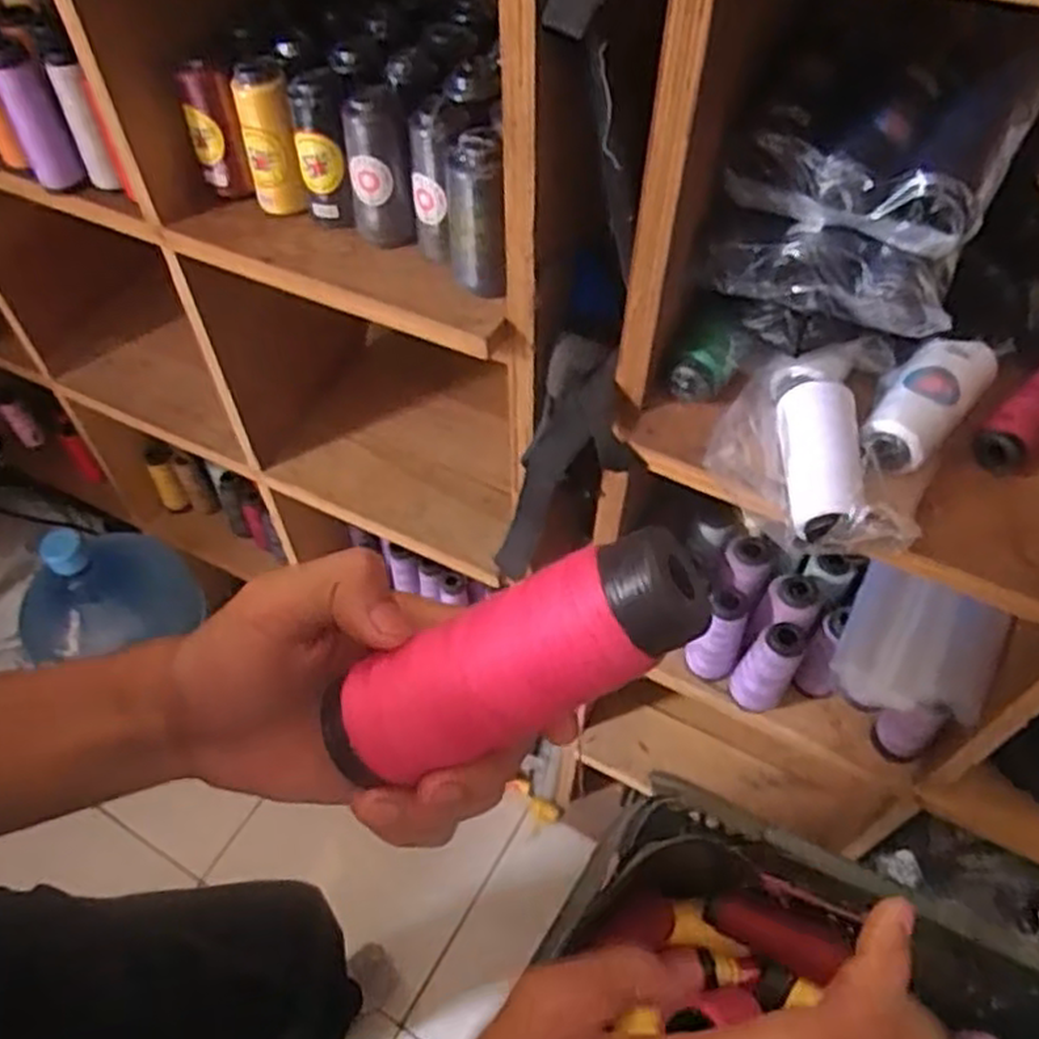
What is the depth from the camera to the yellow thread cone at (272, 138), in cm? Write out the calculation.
Opposite edges: (252, 59), (284, 217)
Real span parallel to the image plane ≈ 12.9 cm
Span in the image = √((284 − 252)² + (217 − 59)²) = 161 px
Focal length ≈ 830 px
Depth = focal length × real span / span in the image = 830 × 12.9 / 161 = 66.5 cm
